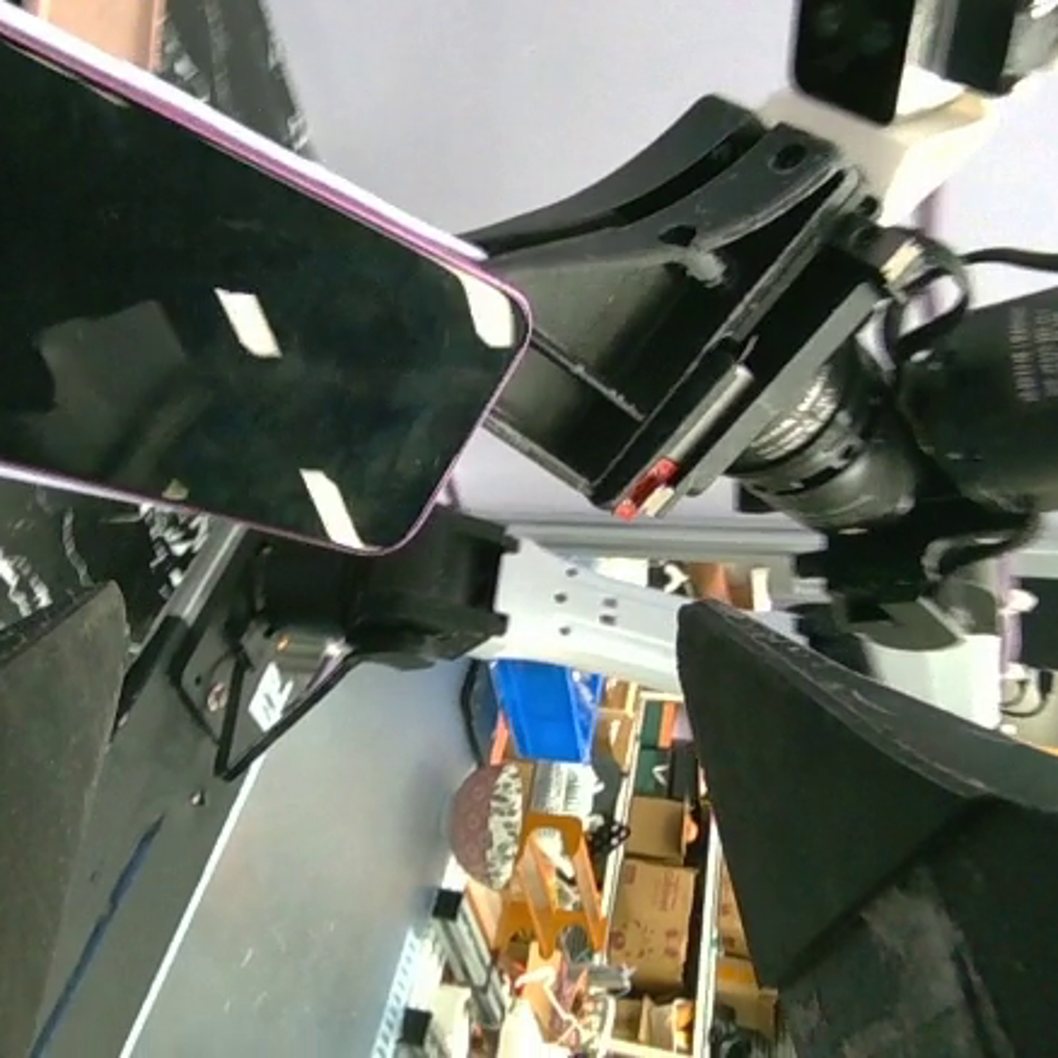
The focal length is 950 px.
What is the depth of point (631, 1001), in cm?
341.1
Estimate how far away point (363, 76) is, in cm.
66.2
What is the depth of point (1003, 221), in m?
0.606
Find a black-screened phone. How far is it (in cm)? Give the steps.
Location: (73, 310)
Edge pixels: (38, 479), (159, 81)
Size in pixels = sqrt((159 - 38)^2 + (479 - 81)^2) = 416 px
Physical size: about 7.0 cm
Distance = focal length * physical size / size in pixels = 950 * 7.0 / 416 = 16.0 cm
